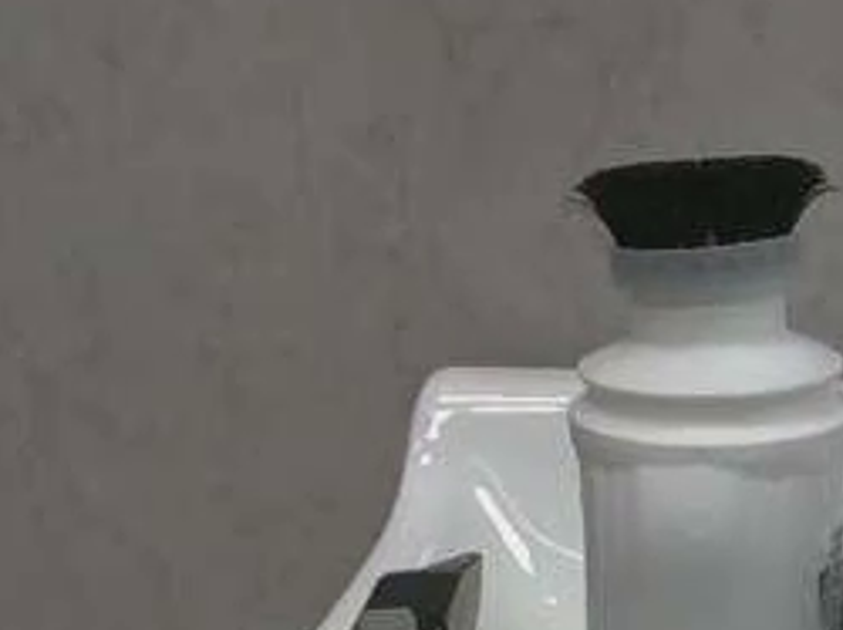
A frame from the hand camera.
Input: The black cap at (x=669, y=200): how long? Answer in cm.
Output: ~2.9 centimeters.
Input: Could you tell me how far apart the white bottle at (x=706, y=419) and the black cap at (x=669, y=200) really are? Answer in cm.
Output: ~2.9 centimeters.
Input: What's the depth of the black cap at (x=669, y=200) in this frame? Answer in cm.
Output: ~17.4 centimeters.
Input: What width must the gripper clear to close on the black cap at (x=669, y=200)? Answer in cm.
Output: ~1.2 centimeters.
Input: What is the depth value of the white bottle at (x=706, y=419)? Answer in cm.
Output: ~16.9 centimeters.
